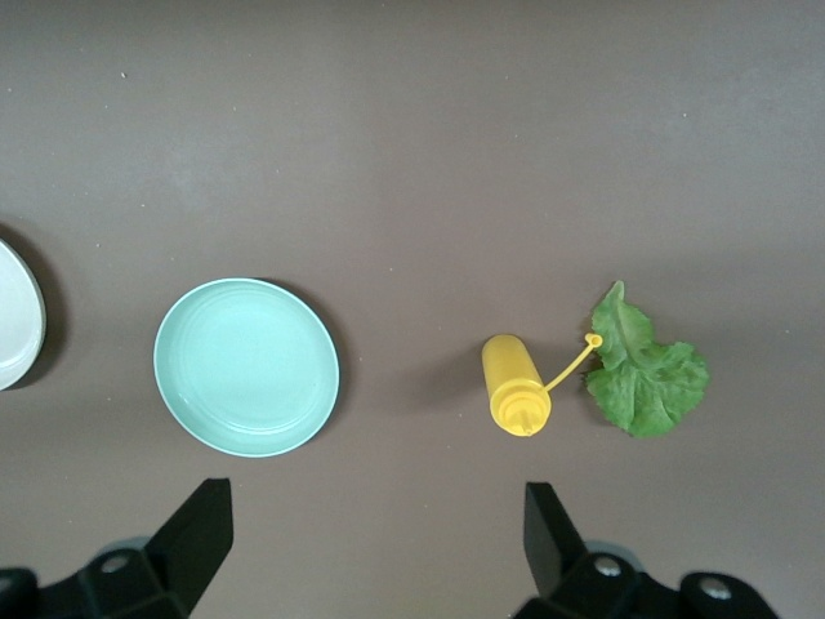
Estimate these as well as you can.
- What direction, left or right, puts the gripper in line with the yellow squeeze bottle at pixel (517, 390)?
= right
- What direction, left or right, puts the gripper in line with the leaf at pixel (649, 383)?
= right
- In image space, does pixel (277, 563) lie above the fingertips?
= no
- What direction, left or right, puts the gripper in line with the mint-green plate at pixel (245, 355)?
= left
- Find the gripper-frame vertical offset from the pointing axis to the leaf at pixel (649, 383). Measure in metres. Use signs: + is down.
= 0.056
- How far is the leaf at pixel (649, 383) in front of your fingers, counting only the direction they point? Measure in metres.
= 0.347
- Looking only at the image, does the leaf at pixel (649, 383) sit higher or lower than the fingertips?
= higher
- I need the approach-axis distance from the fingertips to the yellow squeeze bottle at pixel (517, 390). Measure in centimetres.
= 22.0
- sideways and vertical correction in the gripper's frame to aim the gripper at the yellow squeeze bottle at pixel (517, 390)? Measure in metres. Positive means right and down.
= (0.092, 0.027)
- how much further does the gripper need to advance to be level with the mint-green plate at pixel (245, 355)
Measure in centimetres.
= 37.5
